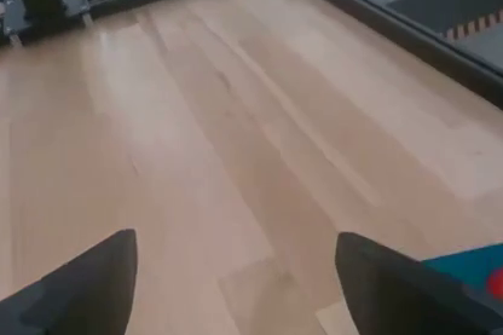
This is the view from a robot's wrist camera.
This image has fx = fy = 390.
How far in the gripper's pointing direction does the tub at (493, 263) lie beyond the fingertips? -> about 0.069 m
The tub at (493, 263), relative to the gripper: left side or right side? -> right
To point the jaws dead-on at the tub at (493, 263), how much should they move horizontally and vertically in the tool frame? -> right by 0.131 m and down by 0.044 m
